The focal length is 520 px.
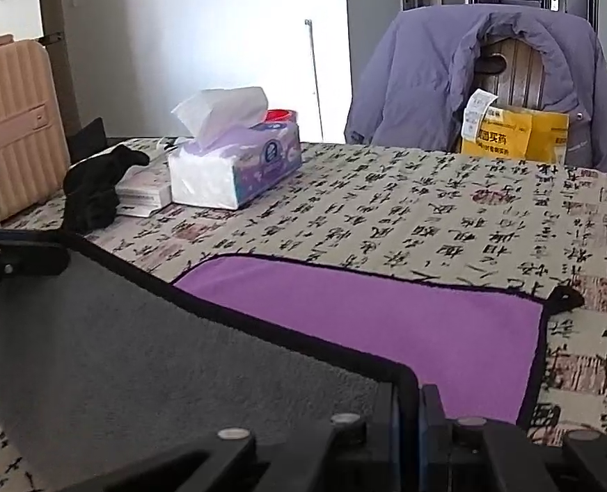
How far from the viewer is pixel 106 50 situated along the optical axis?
379.1 cm

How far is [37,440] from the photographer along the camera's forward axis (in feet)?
0.790

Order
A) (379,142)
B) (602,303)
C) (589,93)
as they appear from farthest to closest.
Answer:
(379,142), (589,93), (602,303)

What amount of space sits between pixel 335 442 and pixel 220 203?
489 mm

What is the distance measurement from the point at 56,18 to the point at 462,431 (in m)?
4.968

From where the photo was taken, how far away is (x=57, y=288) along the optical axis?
261mm

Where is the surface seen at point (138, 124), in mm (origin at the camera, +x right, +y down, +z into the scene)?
(-1349, -968, 3951)

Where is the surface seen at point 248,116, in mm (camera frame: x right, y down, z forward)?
(-69, -154, 605)

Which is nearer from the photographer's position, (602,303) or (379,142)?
(602,303)

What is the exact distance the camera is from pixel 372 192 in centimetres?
55.8

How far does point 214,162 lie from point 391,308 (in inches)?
11.04

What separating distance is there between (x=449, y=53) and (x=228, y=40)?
2.513 metres

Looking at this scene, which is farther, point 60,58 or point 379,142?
point 60,58

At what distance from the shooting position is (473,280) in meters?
0.374

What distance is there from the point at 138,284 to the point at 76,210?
0.373 m

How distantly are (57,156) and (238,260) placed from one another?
0.428 m

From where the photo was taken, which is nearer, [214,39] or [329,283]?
[329,283]

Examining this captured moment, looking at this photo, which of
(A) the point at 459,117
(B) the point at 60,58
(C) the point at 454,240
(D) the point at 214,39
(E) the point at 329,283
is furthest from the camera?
(B) the point at 60,58

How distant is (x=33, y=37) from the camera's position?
251.4 cm

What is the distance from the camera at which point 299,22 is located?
285.4 centimetres

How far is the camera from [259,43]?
3.051 meters

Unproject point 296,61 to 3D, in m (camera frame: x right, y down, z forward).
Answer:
(-0.071, -1.108, 2.988)

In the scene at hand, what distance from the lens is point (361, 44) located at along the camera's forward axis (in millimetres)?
2902
